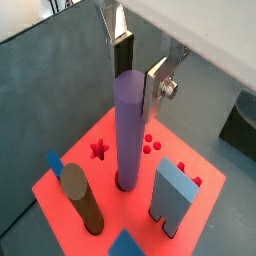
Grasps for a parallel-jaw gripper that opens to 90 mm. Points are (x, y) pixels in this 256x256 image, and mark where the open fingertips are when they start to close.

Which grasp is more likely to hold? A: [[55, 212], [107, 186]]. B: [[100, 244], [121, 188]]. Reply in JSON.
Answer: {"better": "A", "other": "misses"}

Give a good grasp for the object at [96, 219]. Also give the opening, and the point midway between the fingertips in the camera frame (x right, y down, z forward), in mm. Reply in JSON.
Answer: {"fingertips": [[64, 214], [98, 179]], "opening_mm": 45, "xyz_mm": [-49, 57, 178]}

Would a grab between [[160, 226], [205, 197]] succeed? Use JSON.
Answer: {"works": true}

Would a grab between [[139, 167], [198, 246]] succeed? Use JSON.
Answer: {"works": true}

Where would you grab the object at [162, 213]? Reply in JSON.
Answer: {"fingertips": [[137, 171], [210, 227]]}

